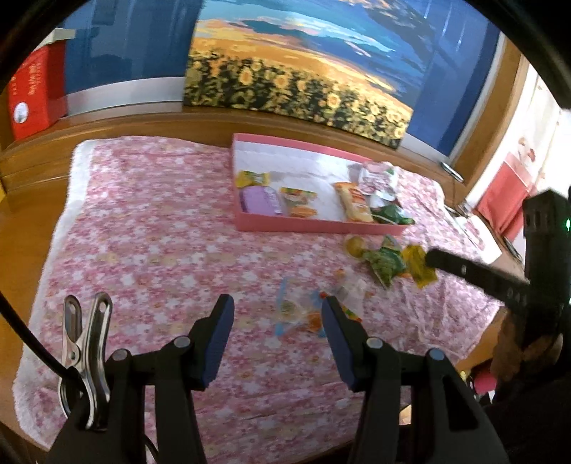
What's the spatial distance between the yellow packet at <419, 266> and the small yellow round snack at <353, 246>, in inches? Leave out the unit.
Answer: 4.2
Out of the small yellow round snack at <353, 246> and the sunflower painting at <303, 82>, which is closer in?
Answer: small yellow round snack
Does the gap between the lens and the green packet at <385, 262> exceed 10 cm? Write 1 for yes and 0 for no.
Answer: 1
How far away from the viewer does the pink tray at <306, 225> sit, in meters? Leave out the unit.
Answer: 0.260
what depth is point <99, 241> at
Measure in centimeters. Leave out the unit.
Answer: 17.4
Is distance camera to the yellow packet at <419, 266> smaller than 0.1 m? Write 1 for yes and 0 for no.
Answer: 0
